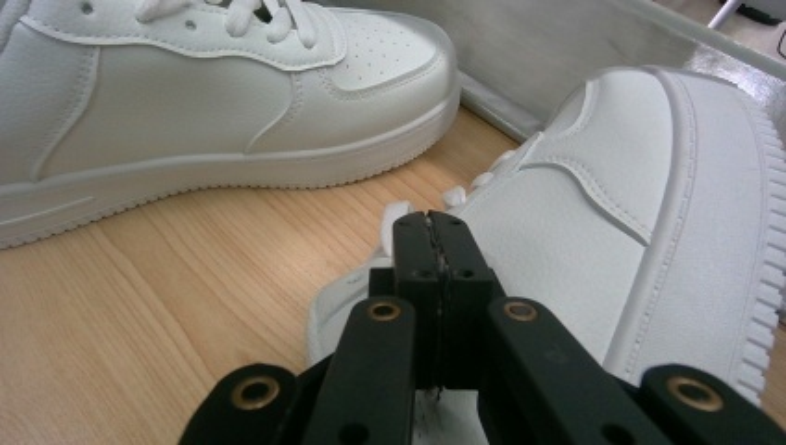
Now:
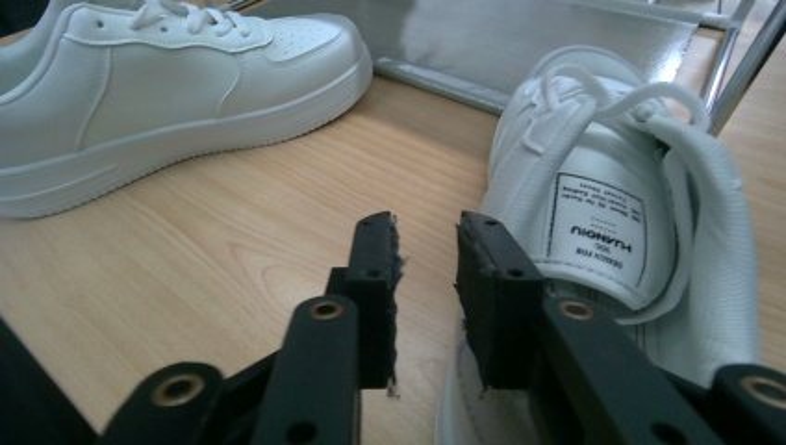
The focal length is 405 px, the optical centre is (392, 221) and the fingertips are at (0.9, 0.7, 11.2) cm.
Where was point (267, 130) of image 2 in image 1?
[311, 173]
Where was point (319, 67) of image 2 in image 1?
[400, 103]
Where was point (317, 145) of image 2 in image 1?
[366, 197]
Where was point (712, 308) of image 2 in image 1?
out of view
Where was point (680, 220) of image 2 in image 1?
out of view
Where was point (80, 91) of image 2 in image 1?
[45, 108]
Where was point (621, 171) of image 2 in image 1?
out of view
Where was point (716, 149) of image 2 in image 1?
out of view
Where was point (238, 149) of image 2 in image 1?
[265, 187]
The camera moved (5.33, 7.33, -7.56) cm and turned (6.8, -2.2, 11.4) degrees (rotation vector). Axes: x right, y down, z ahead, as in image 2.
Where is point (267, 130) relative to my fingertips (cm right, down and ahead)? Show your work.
Same point in image 1: (311, 173)
Lens distortion: small
Without the rotation = (311, 173) rotated by (-6.8, 2.2, -11.4) degrees = (324, 236)
Shift in y = 236 − 130 = 106 px
Pixels from centre = 236 − 221 = 15 px
Depth = (focal length × move down − pixels from centre × move ahead) ÷ shift = (405 × 7.33 − 15 × (-7.56)) ÷ 106 = (2968.65 − (-113.4)) ÷ 106 = 3082.05 ÷ 106 = 29.1 cm
Right of the camera = (x − centre x) × depth ÷ focal length = (267 − 392) × 29.1 ÷ 405 = -9.0 cm
Down from the camera = (y − centre y) × depth ÷ focal length = (130 − 221) × 29.1 ÷ 405 = -6.5 cm
From the fingertips = (right, down, depth) − fingertips = (-9.0, -6.5, 29.1) − (0.9, 0.7, 11.2) = (-9.9, -7.2, 17.9) cm
If I closed now, would that point be between the fingertips? no
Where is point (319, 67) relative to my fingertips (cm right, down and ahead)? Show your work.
Same point in image 1: (400, 103)
Lens distortion: small
Without the rotation = (400, 103) rotated by (-6.8, 2.2, -11.4) degrees = (397, 152)
Shift in y = 152 − 67 = 85 px
Pixels from centre = 152 − 221 = -69 px
Depth = (focal length × move down − pixels from centre × move ahead) ÷ shift = (405 × 7.33 − (-69) × (-7.56)) ÷ 85 = (2968.65 − 521.64) ÷ 85 = 2447.01 ÷ 85 = 28.8 cm
Right of the camera = (x − centre x) × depth ÷ focal length = (319 − 392) × 28.8 ÷ 405 = -5.2 cm
Down from the camera = (y − centre y) × depth ÷ focal length = (67 − 221) × 28.8 ÷ 405 = -11.0 cm
From the fingertips = (right, down, depth) − fingertips = (-5.2, -11.0, 28.8) − (0.9, 0.7, 11.2) = (-6.1, -11.7, 17.6) cm
If I closed now, would that point be between the fingertips? no
